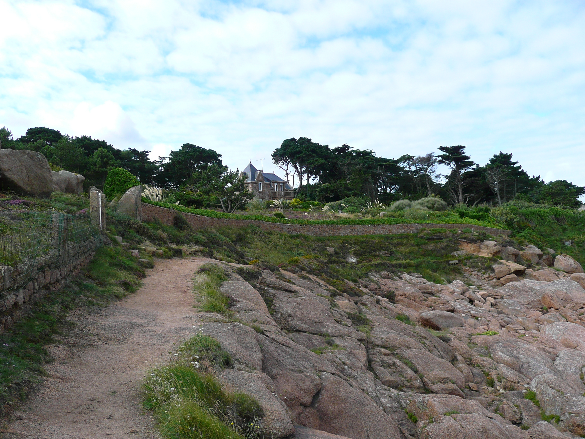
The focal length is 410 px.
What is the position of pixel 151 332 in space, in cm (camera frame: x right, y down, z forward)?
(-223, 178, 644)

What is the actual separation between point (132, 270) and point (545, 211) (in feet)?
112

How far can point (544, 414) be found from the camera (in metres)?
8.79

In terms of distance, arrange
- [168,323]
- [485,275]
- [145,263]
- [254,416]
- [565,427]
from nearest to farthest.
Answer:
[254,416] < [168,323] < [565,427] < [145,263] < [485,275]

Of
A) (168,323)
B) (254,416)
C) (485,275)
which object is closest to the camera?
(254,416)

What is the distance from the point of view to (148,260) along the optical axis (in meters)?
12.1

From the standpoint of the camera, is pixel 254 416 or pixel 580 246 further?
pixel 580 246

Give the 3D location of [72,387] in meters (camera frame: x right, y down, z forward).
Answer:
(-2.42, 1.85, 4.48)

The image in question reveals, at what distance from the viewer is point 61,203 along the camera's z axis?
12817mm

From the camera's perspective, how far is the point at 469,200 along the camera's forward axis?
50252 mm

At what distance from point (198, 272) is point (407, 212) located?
2585 centimetres

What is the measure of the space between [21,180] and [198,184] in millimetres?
18875

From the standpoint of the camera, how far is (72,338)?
5.90 metres

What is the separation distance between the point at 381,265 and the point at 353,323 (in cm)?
1236

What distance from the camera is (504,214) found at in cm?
3396

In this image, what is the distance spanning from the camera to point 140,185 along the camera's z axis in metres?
17.1

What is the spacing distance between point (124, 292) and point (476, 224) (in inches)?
1099

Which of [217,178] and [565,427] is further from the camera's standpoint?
[217,178]

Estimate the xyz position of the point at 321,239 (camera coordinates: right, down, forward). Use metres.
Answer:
(1.88, 1.27, 26.21)

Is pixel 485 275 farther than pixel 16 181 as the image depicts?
Yes

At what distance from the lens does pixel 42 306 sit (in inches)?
254

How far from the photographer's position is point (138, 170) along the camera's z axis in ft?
150

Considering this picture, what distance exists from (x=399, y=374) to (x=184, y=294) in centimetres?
500
